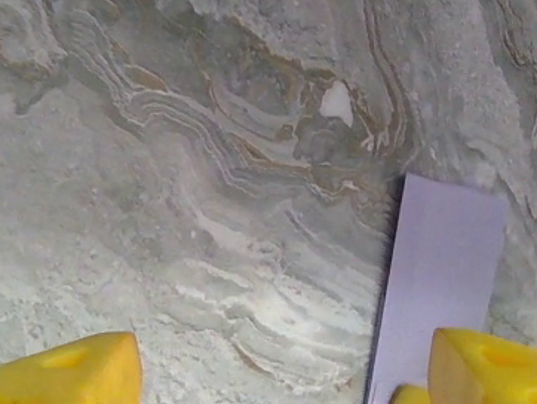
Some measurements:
### Q: lateral offset of the paper at [450, 230] from the end effector's fingertips.
A: 9.3 centimetres left
B: 9.3 centimetres right
B: 9.3 centimetres right

### How far ahead of the fingertips is the paper at [450, 230], measured along the gripper's pointing direction?
A: 20.0 centimetres
B: 14.1 centimetres
A: 20.0 centimetres

